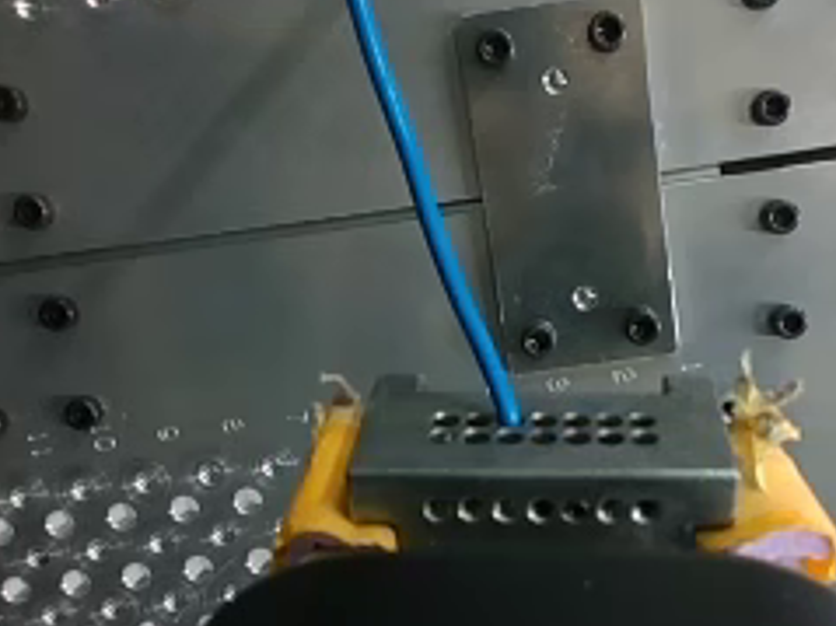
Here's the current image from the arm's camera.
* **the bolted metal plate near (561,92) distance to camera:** 29.0 cm
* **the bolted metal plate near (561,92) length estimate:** 9.9 cm
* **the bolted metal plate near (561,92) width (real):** 4.8 cm
